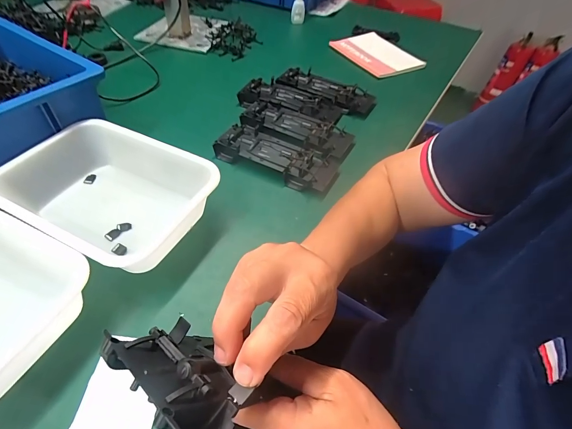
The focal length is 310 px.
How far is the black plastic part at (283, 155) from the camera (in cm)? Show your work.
Edges: (218, 138), (334, 182)
Physical span ≈ 19.9 cm
Span in pixels = √((334 − 218)² + (182 − 138)²) = 124 px
Depth = focal length × physical span / span in pixels = 310 × 19.9 / 124 = 49.8 cm
